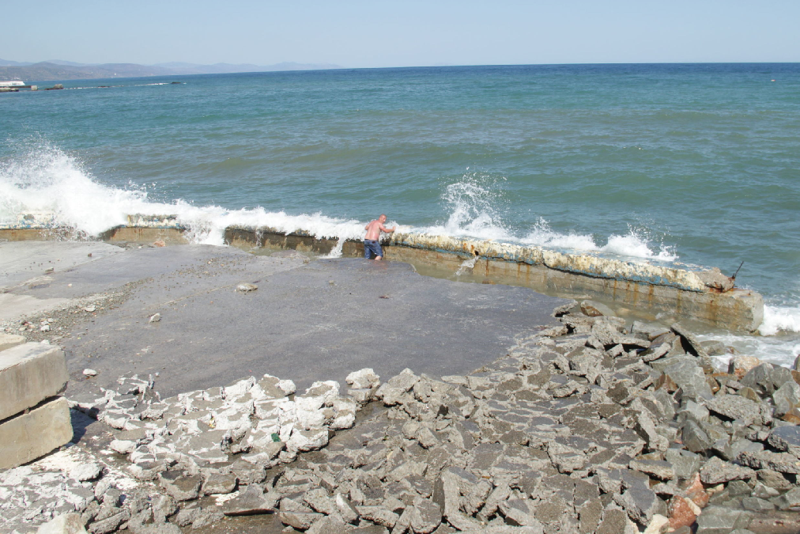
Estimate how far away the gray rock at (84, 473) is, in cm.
478.5
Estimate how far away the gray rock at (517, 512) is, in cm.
429.7
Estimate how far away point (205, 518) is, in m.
4.465
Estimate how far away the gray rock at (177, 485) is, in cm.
473.4
